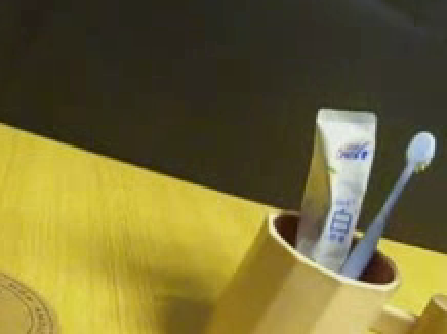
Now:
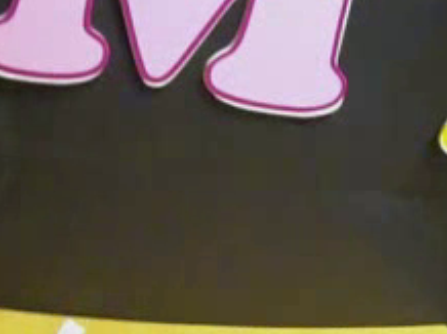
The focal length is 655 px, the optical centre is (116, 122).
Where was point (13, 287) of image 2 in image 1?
[58, 105]
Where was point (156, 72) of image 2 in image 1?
out of view
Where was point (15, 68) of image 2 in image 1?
out of view
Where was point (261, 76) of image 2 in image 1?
out of view
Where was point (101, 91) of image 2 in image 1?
out of view
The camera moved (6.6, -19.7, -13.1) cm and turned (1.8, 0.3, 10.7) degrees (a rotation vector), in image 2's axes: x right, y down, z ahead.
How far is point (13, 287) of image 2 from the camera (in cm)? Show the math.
Same point in image 1: (58, 105)
Lens distortion: too large to triangulate
Depth by eye ≈ 68.4 cm
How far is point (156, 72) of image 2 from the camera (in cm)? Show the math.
Same point in image 1: out of view, so can't triangulate
Depth by eye ≈ 57.6 cm
